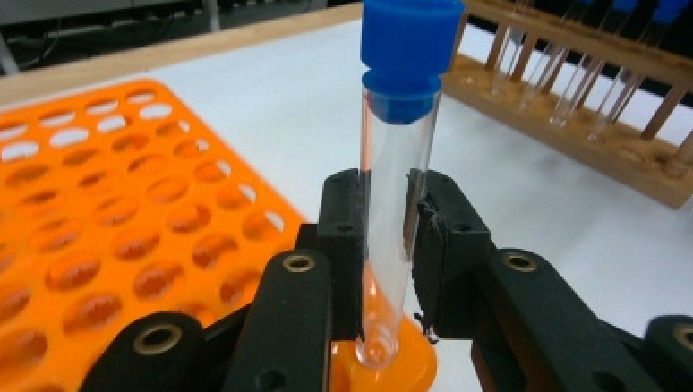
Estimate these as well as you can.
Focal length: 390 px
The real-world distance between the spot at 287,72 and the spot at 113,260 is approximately 10.8 in.
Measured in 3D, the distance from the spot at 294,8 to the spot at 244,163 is 93.2 in.
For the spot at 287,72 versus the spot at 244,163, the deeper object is the spot at 287,72.
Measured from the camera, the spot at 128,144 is 8.0 in away.
